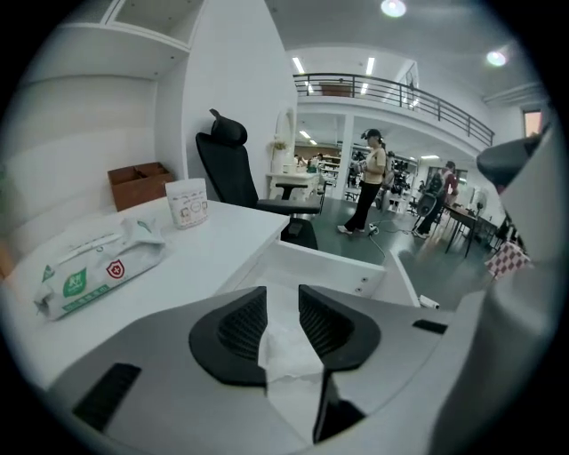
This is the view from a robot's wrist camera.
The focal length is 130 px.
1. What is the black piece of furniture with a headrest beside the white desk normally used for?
It is normally used for sitting on, such as while working at a desk.
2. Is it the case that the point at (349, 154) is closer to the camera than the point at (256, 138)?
No
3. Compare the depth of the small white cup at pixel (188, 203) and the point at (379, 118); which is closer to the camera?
The small white cup at pixel (188, 203)
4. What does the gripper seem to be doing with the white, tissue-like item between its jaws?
Gripping or handling it near a drawer
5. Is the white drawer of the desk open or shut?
The white drawer is open.
